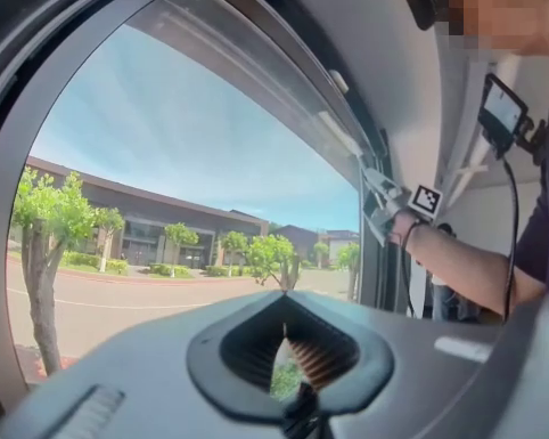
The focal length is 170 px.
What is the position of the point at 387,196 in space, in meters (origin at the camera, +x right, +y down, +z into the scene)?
(0.259, -0.050, 0.348)

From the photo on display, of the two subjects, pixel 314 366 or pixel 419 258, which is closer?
pixel 314 366

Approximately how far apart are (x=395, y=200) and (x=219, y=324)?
40.4 cm

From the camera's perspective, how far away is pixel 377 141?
537 mm

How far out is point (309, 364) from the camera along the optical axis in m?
0.084

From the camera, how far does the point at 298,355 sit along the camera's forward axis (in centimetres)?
9.2

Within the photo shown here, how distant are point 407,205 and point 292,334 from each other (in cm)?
36.5

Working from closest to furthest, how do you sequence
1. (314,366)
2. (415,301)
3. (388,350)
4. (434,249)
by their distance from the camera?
(388,350) → (314,366) → (434,249) → (415,301)

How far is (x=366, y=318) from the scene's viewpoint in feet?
0.237

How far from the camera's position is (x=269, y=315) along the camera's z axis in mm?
92

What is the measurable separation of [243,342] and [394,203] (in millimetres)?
394

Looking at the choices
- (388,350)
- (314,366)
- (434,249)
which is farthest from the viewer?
(434,249)

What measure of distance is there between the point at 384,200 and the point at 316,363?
38.5 centimetres

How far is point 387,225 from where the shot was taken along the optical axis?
0.346 m

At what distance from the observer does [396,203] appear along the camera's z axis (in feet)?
1.081

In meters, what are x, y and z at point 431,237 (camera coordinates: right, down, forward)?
(0.310, 0.040, 0.271)

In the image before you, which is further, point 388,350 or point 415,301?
point 415,301

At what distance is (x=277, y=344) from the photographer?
0.320ft

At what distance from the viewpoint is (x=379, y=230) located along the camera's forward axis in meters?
0.357

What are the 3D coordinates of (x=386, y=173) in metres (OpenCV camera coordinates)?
(0.425, -0.170, 0.569)

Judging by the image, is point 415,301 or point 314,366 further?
point 415,301

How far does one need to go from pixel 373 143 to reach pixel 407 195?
313mm

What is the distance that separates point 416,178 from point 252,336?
3.947ft
